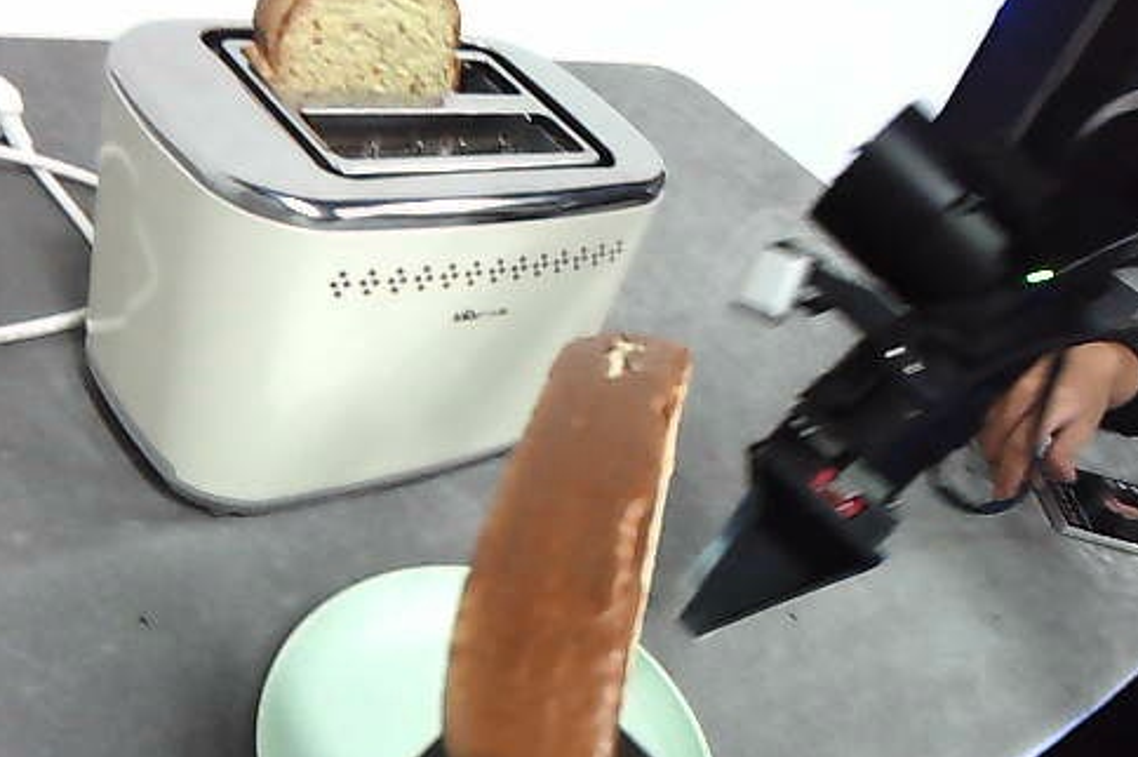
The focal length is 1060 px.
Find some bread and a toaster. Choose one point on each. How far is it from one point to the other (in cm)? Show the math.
Bread: at (558, 577), depth ≈ 9.7 cm
Toaster: at (339, 292), depth ≈ 43.1 cm
Offset in the image plane ≈ 12.5 cm
Depth offset = 43.1 - 9.7 = 33.4 cm
Distance = √(offset in the image plane² + depth offset²) = √(12.5² + 33.4²) = 35.7 cm
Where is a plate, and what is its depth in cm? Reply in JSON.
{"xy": [351, 704], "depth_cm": 46.3}
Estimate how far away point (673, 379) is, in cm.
12.1
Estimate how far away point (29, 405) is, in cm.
52.8
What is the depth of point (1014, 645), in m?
0.658
